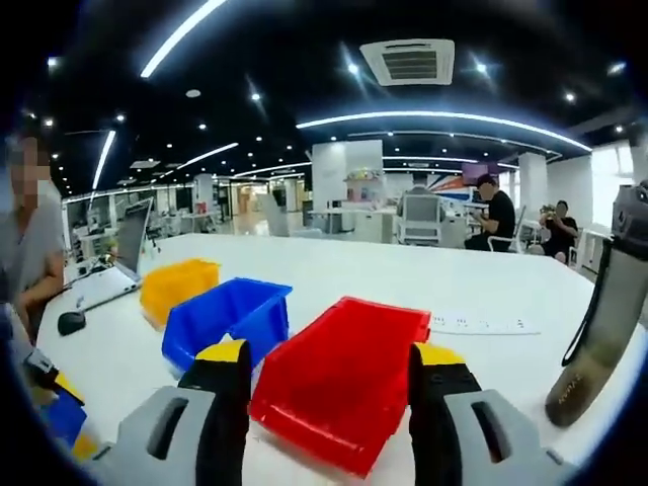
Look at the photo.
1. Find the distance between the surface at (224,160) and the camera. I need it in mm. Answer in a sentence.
The estimated depth of the surface at (224,160) from the camera is 4454 mm.
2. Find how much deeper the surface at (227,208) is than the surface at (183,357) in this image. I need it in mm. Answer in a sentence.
How much farther the surface at (227,208) is than the surface at (183,357) from the camera: 4462 mm.
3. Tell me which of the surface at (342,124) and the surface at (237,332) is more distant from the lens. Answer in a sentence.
Given the surface at (342,124) and the surface at (237,332), the farther one from the lens is the surface at (342,124).
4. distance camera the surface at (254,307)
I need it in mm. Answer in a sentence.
The range from the camera to the surface at (254,307) is 303 mm.
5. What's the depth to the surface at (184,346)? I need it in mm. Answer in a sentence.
The surface at (184,346) lies at roughly 213 mm from the camera.
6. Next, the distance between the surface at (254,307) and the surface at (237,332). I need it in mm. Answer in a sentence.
The real-world distance between the surface at (254,307) and the surface at (237,332) is approximately 114 mm.
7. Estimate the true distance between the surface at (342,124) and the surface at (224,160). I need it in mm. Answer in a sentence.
The distance of the surface at (342,124) from the surface at (224,160) is about 2922 mm.
